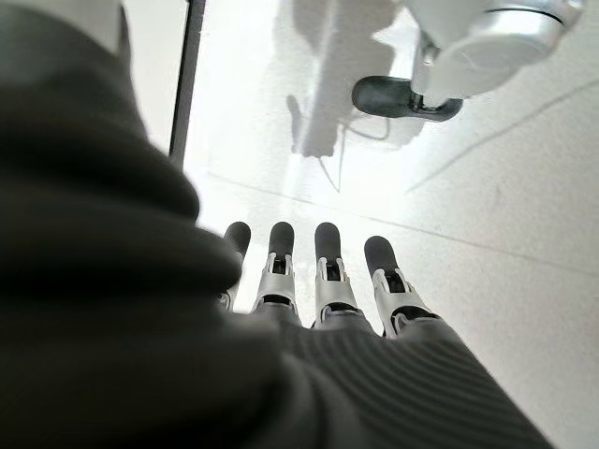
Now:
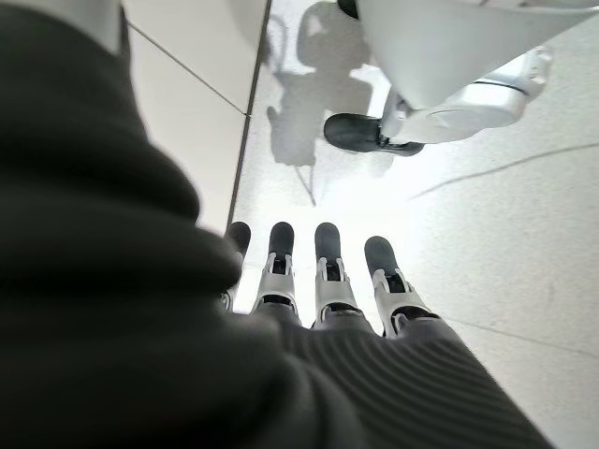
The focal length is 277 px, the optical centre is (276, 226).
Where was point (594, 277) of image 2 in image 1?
[548, 174]
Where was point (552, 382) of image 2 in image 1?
[500, 285]
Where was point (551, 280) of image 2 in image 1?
[501, 178]
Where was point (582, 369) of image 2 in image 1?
[533, 272]
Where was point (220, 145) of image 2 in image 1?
[157, 28]
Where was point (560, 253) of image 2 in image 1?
[511, 150]
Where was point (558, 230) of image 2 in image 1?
[510, 125]
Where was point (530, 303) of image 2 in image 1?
[478, 203]
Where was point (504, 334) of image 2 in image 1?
[451, 236]
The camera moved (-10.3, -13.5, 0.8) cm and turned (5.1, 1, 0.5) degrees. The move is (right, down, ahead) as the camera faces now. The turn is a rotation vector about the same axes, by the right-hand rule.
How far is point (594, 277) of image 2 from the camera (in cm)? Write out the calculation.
Match in image 1: (548, 174)
Lens distortion: too large to triangulate
Depth by eye ≈ 45.9 cm
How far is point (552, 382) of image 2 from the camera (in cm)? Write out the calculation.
Match in image 1: (500, 285)
Lens distortion: too large to triangulate
Depth by eye ≈ 48.8 cm
